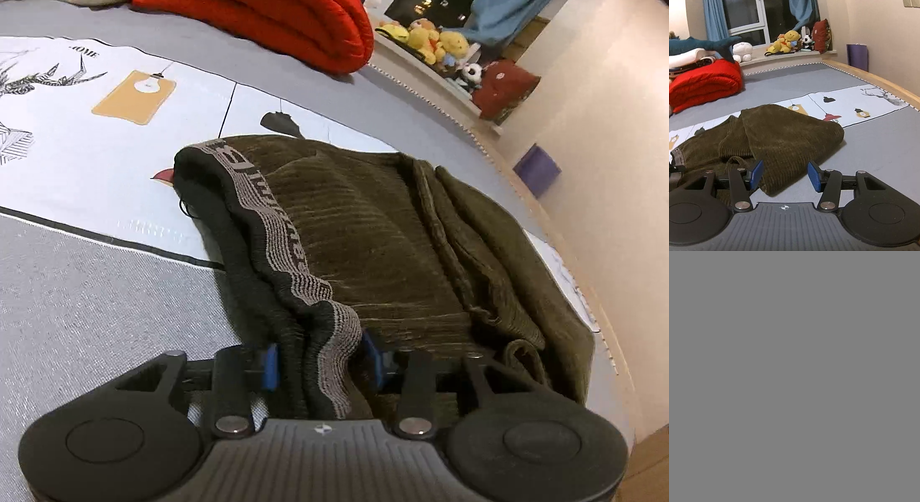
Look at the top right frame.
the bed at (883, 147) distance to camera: 0.36 m
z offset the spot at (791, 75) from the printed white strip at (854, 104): 0.48 m
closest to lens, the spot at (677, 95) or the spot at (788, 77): the spot at (677, 95)
